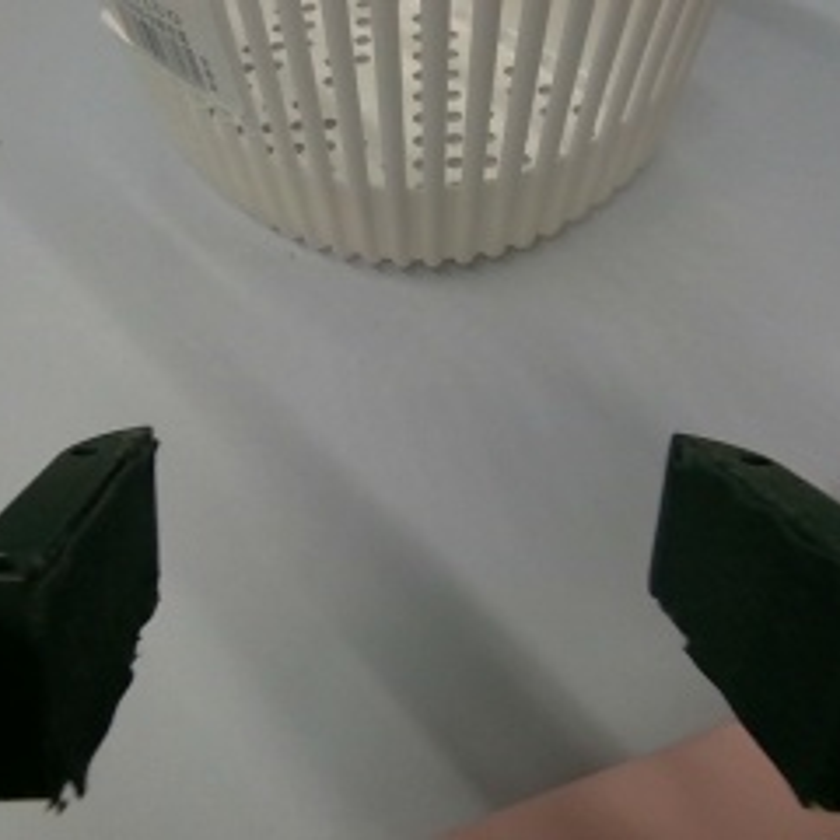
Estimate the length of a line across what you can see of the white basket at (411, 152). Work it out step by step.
Actual size ≈ 11.1 cm
Opposite edges: (176, 133), (659, 133)
Size in the image = 659 − 176 = 483 px
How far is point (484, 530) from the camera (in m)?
0.16
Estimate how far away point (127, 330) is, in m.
0.19
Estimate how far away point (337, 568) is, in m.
0.16
